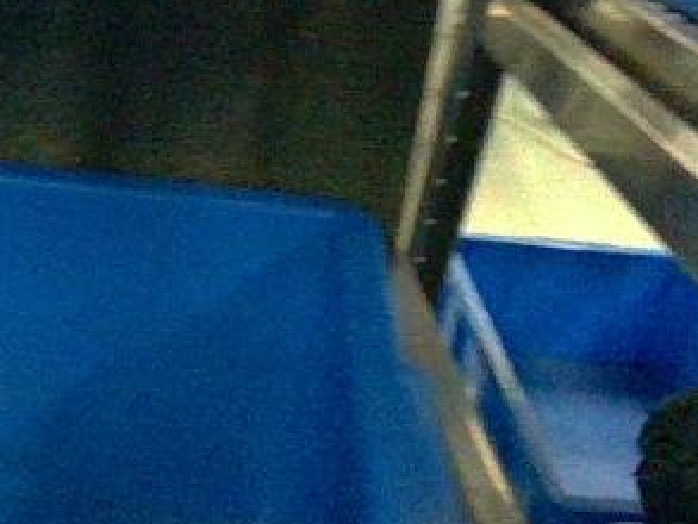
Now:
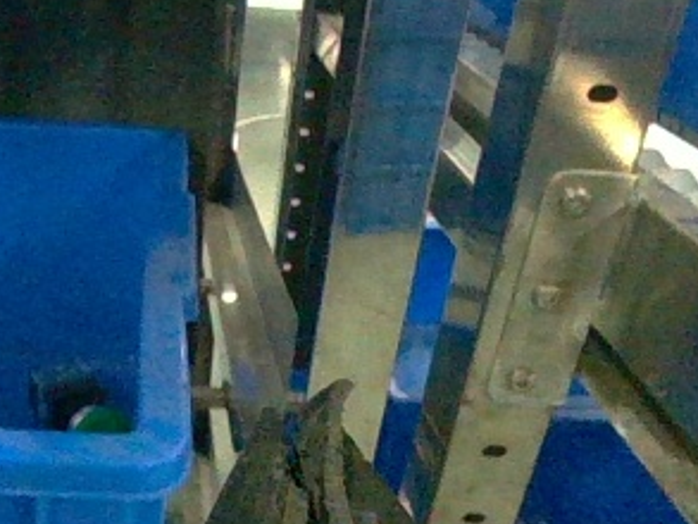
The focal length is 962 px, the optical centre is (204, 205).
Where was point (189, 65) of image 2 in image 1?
[386, 101]
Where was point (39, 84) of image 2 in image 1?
[147, 121]
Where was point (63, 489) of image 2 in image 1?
out of view
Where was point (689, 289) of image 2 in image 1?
out of view
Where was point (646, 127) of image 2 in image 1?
out of view
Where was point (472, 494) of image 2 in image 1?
out of view
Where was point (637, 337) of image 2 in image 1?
out of view
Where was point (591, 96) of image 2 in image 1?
out of view
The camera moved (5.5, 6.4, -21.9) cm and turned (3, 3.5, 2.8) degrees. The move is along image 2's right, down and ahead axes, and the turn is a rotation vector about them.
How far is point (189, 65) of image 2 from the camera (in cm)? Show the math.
In image 1: (386, 101)
Lens distortion: small
With the camera's turn undone = (386, 101) rotated by (-3, -3.5, -2.8) degrees = (321, 145)
Parallax in x = 321 - 189 = 132 px
Pixels from centre = 321 - 204 = 117 px
Depth = (focal length * move right - pixels from centre * move ahead) / parallax = (962 * 5.5 - 117 * (-21.9)) / 132 = (5291 - (-2562.3)) / 132 = 7853.3 / 132 = 59.5 cm
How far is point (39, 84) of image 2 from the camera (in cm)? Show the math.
In image 1: (147, 121)
Lens distortion: small
With the camera's turn undone = (147, 121) rotated by (-3, -3.5, -2.8) degrees = (85, 176)
Parallax in y = 176 - 84 = 92 px
Pixels from centre = 176 - 205 = -29 px
Depth = (focal length * move down - pixels from centre * move ahead) / parallax = (962 * 6.4 - (-29) * (-21.9)) / 92 = (6156.8 - 635.1) / 92 = 5521.7 / 92 = 60.0 cm
